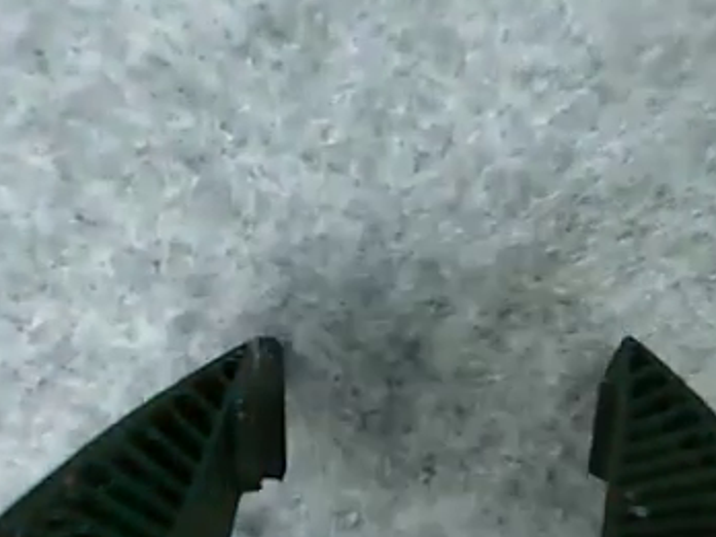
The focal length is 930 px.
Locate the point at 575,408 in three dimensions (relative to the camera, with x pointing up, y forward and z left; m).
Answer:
(-0.019, 0.132, -0.030)

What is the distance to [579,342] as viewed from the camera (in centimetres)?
12.8

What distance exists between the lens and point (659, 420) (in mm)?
110

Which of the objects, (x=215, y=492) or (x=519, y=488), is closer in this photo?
(x=215, y=492)

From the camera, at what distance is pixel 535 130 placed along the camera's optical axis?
115mm

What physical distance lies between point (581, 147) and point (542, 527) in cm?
5.7

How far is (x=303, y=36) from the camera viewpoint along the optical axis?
108 millimetres

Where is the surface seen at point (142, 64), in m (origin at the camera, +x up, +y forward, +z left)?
(0.024, 0.107, 0.025)

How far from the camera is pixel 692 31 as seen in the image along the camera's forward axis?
113 millimetres

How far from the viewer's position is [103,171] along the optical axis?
0.365 ft

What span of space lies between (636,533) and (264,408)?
4.5cm

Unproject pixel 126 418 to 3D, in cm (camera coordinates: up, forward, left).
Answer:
(-1.7, 10.7, 2.6)

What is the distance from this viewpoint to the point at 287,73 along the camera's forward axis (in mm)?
109

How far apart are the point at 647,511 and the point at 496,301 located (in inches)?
1.41

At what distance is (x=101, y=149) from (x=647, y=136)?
0.067 meters

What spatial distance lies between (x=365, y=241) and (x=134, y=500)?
1.67 inches

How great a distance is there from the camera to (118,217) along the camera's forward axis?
114 millimetres

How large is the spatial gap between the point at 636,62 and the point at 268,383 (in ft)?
0.196

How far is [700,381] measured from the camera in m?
0.132
